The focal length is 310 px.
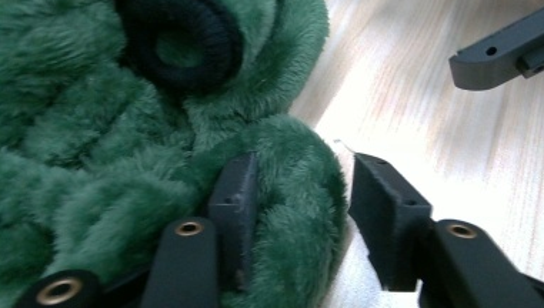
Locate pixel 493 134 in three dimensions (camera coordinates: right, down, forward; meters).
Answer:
(0.099, -0.009, 0.136)

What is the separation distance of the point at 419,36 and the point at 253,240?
143 millimetres

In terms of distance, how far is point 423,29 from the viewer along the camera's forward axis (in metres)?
0.163

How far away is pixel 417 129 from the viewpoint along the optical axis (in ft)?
0.438

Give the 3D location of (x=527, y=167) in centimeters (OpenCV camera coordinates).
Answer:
(11.0, 0.6, 13.0)

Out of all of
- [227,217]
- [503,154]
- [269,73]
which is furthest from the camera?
[503,154]

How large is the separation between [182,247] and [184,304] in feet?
0.046

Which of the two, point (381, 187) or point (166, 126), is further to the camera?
point (166, 126)

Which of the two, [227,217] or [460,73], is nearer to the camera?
[227,217]

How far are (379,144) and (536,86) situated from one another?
0.096 meters

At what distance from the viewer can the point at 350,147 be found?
0.126m

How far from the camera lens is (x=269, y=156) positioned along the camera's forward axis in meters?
0.091

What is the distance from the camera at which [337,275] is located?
4.06 inches

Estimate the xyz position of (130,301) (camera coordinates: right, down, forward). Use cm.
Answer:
(-2.8, 2.9, 6.1)

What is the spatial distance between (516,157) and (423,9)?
0.093 m

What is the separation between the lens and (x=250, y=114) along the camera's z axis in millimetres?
96

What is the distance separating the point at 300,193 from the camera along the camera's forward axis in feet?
0.284

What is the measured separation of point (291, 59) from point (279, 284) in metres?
0.074

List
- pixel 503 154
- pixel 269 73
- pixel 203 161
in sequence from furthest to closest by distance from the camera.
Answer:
1. pixel 503 154
2. pixel 269 73
3. pixel 203 161

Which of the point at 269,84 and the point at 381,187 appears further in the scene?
the point at 269,84

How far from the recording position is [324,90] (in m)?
0.138

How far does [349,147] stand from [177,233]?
82mm

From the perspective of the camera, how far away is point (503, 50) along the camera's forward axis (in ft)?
0.317
